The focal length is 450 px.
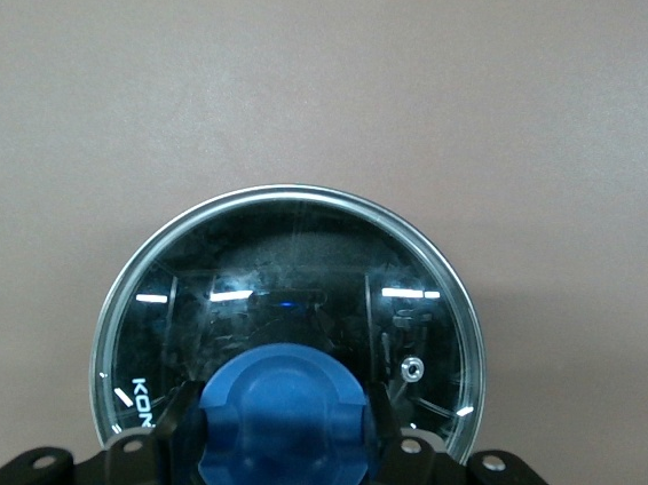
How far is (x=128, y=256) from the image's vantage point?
10.78 inches

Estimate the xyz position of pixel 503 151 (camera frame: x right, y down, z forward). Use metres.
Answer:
(0.112, -0.057, 0.278)

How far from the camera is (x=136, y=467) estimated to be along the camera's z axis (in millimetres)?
102

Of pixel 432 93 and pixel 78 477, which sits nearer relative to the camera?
pixel 78 477

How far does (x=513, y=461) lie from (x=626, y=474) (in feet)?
0.858

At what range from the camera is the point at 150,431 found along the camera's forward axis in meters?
0.122

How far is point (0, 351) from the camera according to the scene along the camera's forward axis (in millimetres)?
275

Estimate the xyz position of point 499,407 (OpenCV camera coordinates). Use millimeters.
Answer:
(113, 107, 289)

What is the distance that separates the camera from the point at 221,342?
0.597ft

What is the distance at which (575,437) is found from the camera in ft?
0.961

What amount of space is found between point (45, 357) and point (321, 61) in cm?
25.5

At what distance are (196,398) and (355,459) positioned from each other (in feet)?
0.184

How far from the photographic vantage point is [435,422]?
0.624ft

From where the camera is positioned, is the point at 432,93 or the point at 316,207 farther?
the point at 432,93

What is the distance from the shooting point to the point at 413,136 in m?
0.275

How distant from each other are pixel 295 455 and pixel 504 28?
0.268m

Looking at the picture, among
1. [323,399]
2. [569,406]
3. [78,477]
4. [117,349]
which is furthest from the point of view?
[569,406]

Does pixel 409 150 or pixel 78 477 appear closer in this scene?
pixel 78 477

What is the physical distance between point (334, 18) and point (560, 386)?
27.3 cm

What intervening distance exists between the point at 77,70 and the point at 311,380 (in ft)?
0.793

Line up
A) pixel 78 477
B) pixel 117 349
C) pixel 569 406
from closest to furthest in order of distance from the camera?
pixel 78 477, pixel 117 349, pixel 569 406

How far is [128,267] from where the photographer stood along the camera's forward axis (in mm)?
184

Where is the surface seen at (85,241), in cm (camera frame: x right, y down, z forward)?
(-14.9, 0.0, 27.2)
